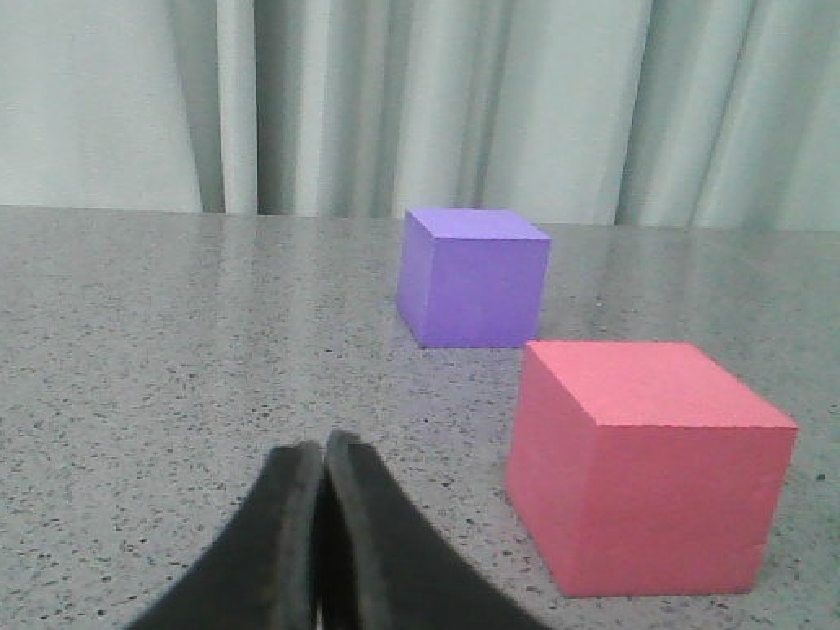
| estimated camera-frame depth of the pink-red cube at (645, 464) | 22.6 centimeters |
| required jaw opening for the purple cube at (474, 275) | 8.1 centimeters |
